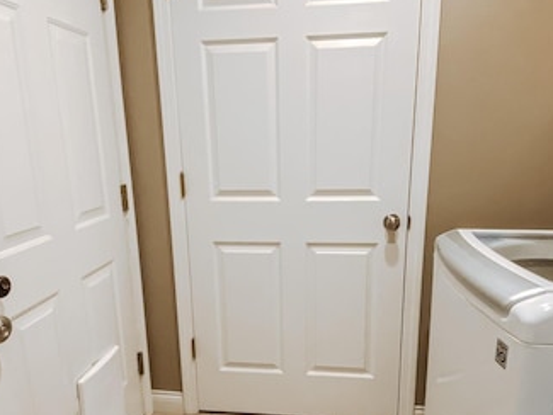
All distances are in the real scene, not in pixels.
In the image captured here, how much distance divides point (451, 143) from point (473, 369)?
100 centimetres

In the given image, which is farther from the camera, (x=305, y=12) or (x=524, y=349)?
(x=305, y=12)

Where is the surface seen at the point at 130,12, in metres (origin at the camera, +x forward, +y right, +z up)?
(1.81, -0.58, 0.75)

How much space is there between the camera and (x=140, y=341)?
1948mm

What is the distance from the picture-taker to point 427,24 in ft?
5.52

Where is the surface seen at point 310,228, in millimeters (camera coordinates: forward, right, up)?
(1833, 142, -98)

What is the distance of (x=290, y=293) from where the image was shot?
6.22 feet

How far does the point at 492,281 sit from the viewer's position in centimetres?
93

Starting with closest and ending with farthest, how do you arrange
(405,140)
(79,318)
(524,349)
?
(524,349) → (79,318) → (405,140)

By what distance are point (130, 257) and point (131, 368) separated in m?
0.49

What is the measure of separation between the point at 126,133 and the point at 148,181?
211mm

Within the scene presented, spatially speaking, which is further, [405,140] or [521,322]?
[405,140]

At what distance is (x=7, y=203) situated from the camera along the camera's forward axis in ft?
3.82

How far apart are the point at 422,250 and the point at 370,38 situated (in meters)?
0.85

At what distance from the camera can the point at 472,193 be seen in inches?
69.1

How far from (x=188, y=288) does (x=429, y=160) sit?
115cm

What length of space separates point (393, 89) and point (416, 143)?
0.22 m

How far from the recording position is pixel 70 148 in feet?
4.84

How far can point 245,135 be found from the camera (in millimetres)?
1810

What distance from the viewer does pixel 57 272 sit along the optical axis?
1361 millimetres

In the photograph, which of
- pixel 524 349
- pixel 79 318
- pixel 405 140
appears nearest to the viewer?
pixel 524 349

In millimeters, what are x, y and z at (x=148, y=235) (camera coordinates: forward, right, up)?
(1939, -564, -134)

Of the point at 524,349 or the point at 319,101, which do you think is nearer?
the point at 524,349
